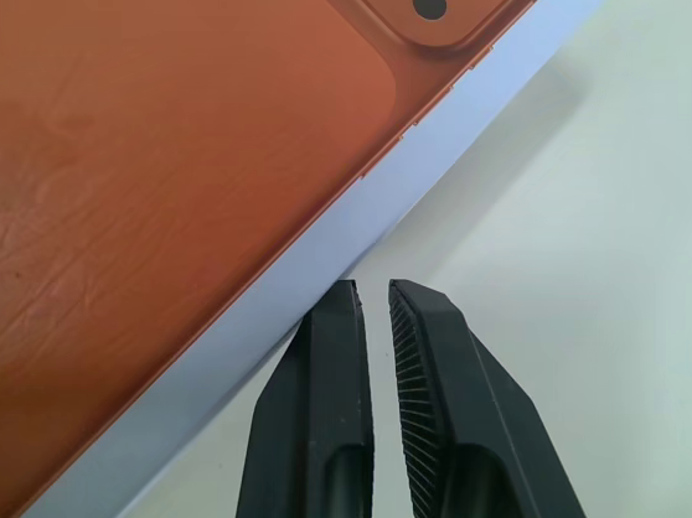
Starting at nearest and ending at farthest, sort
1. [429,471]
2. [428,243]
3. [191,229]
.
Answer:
1. [429,471]
2. [191,229]
3. [428,243]

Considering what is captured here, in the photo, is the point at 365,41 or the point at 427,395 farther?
the point at 365,41

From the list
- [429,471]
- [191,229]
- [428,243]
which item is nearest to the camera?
[429,471]

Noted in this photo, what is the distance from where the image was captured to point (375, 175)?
83 mm

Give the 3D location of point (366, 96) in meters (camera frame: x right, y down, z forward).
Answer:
(0.004, -0.032, 0.097)

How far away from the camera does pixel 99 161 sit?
8.3 centimetres

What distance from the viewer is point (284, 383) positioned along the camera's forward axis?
0.07m

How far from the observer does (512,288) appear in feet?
0.47

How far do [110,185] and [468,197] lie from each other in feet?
0.32

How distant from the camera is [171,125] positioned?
88 mm

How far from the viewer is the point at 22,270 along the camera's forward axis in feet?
0.26

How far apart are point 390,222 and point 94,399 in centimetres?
5.9

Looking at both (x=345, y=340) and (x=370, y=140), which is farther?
(x=370, y=140)

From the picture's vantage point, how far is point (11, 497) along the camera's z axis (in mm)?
75

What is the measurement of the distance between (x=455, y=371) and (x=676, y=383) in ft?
0.39

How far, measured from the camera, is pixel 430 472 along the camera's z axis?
6.4 cm

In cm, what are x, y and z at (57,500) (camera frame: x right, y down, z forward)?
(-4.1, 3.4, 6.7)

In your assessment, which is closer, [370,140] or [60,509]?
[60,509]

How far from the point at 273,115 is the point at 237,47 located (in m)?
0.01

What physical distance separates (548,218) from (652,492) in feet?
0.28

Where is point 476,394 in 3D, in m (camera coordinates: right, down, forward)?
(0.017, 0.018, 0.065)

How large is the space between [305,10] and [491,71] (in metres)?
0.04

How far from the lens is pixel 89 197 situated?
0.08 meters
